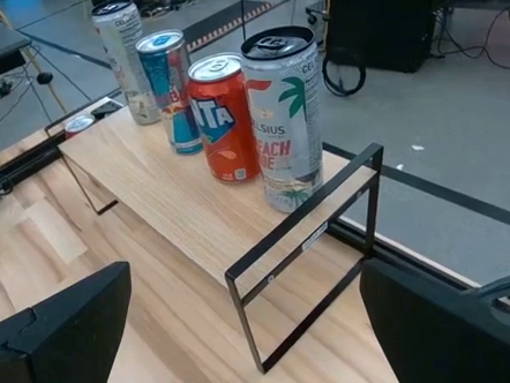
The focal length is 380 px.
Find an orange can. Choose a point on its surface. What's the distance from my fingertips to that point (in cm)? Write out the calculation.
Where the fingertips would meet: at (251, 273), depth ≈ 10.9 cm
Orange can: at (216, 91), depth ≈ 33.1 cm
Ahead = object depth - fingertip depth = 33.1 - 10.9 = 22.2 cm
Right of the fingertips ≈ -0.9 cm
Down from the fingertips ≈ -12.3 cm
Distance = sqrt(ahead^2 + right^2 + down^2) = sqrt(22.2^2 + (-0.9)^2 + (-12.3)^2) = 25.4 cm
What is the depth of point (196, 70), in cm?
34.6
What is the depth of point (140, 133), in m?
0.53
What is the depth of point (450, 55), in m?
2.35
